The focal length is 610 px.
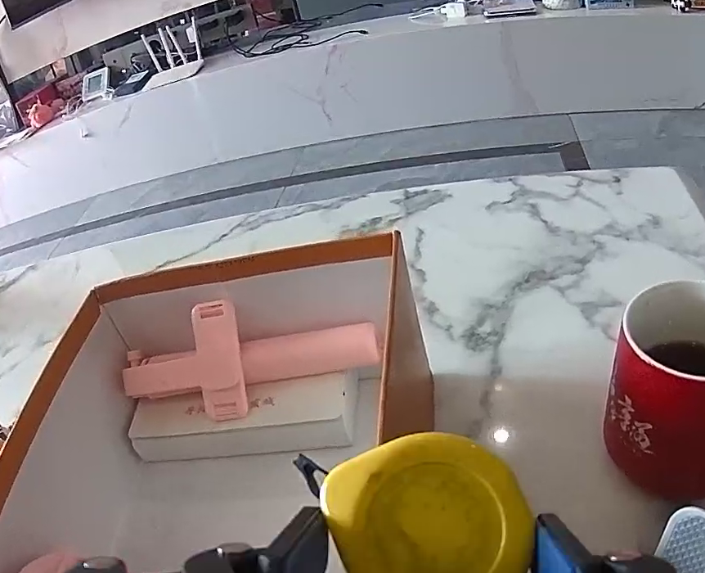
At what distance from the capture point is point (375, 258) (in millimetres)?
360

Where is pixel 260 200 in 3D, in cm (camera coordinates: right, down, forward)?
(-25.2, -23.8, 165.7)

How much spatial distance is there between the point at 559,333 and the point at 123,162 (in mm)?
1877

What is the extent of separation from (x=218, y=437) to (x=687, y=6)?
1738mm

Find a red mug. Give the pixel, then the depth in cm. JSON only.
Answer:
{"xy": [683, 392], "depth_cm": 24.4}

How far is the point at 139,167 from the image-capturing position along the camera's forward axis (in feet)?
6.490

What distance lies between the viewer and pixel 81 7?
74.07 inches

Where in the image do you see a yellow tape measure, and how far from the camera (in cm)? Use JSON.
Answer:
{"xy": [430, 540], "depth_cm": 11.0}

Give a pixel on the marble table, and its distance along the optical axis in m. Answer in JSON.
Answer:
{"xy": [523, 254], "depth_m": 0.499}

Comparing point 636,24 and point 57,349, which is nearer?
point 57,349

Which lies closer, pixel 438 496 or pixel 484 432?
pixel 438 496

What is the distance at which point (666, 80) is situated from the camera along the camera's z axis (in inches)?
61.12

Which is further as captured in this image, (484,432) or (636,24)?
(636,24)

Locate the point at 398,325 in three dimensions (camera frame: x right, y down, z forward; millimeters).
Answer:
(22, 19, 299)

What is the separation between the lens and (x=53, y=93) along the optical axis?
2071 millimetres

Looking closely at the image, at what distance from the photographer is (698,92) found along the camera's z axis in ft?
5.070

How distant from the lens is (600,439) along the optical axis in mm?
336

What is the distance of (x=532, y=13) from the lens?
5.104 feet

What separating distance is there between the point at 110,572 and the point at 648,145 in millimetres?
1638
